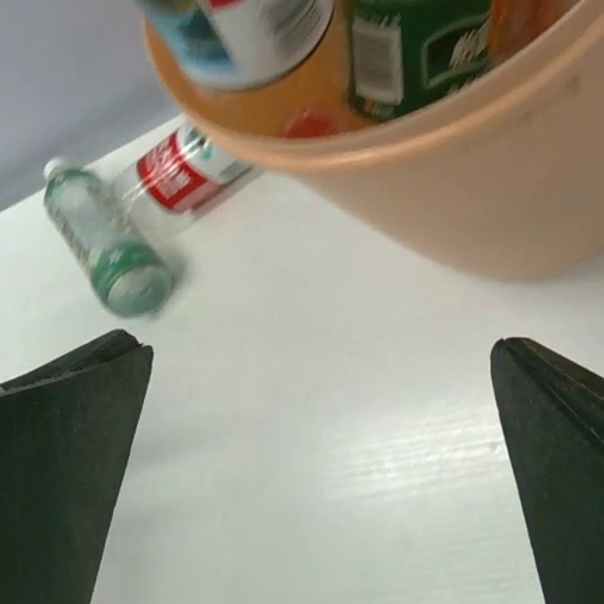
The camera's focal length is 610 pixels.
Fingertips: closer than 6 cm to the bin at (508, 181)?
(1) Yes
(2) No
(2)
